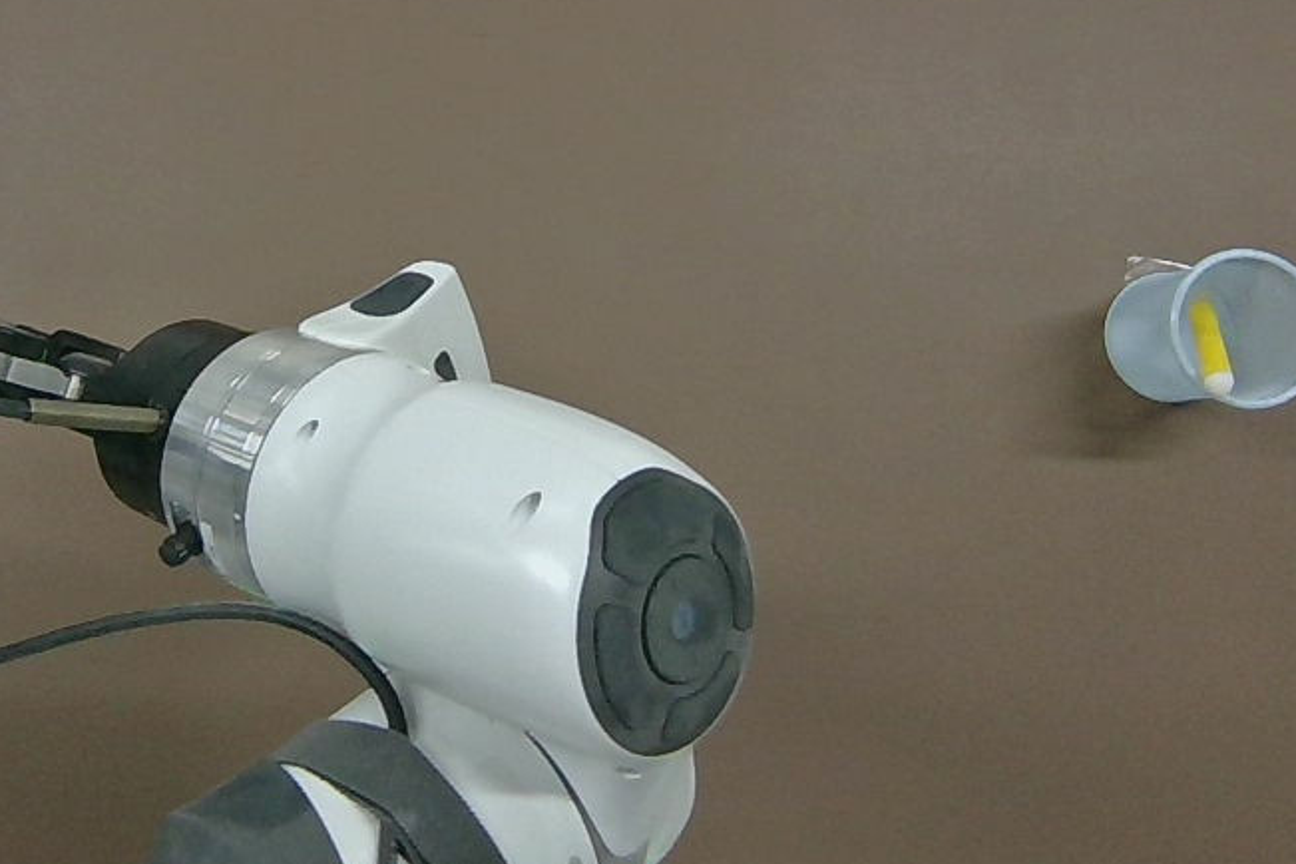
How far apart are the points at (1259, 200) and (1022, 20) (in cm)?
19.1
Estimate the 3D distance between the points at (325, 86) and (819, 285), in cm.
34.7
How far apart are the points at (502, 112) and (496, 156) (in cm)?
3.1
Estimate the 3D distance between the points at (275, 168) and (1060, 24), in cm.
52.6
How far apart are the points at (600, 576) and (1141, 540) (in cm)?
65.6
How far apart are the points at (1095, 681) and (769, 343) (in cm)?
28.8
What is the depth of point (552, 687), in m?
0.337
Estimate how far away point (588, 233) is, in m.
0.887
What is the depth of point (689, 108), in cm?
89.8
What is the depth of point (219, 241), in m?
0.884
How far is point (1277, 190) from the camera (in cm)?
89.1
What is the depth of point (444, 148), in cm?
89.4
